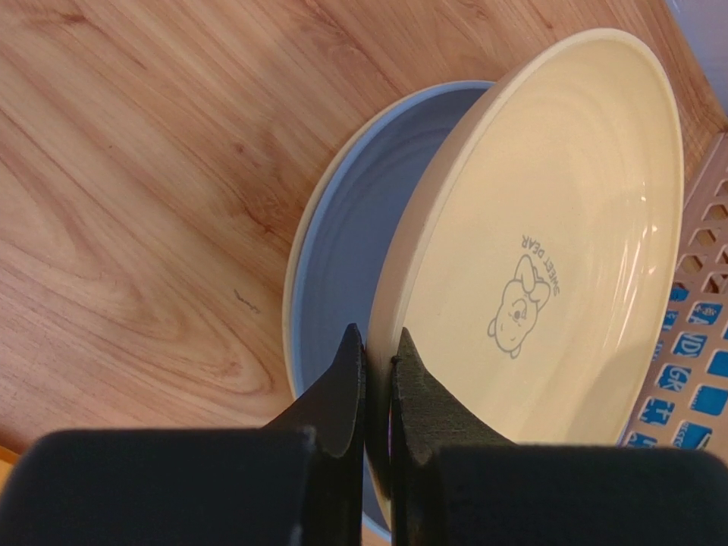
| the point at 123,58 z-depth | 18 cm |
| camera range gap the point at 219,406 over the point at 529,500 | 17 cm |
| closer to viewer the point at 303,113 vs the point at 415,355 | the point at 415,355 |
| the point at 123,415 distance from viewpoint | 18 cm |
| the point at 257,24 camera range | 20 cm |
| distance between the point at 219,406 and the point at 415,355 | 11 cm |
